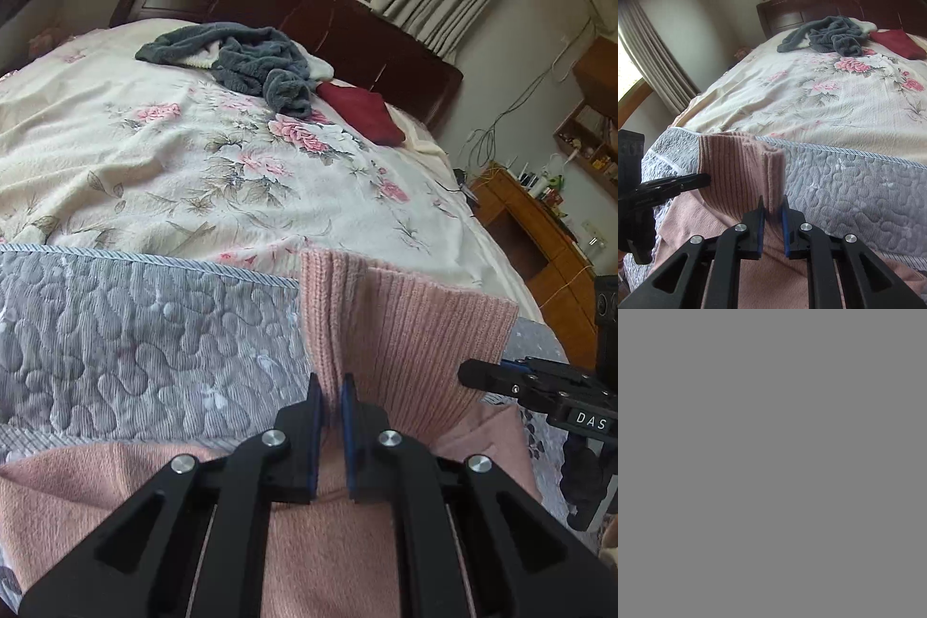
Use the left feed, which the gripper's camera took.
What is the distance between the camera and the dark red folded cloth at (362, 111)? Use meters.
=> 0.818 m
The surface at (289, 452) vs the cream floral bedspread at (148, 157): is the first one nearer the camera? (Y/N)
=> Y
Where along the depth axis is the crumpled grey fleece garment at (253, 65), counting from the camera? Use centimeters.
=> 55.5 cm
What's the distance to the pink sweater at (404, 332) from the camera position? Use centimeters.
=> 15.9 cm
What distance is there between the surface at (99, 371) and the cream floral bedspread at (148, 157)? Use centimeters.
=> 25.8 cm
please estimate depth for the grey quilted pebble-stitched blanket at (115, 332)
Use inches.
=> 6.8 in
